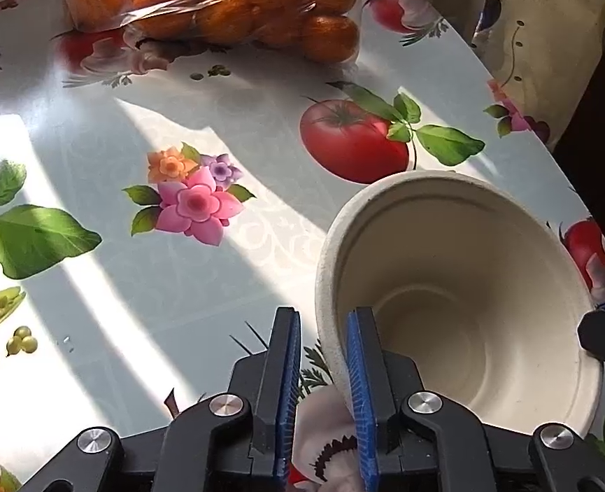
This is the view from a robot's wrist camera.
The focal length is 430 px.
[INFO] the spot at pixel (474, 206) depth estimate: 180 mm.
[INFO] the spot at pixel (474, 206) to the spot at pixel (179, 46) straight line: 203 mm.
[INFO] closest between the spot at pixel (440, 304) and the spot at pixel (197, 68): The spot at pixel (440, 304).
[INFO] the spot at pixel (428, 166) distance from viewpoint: 254 mm.
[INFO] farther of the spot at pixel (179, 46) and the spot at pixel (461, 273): The spot at pixel (179, 46).
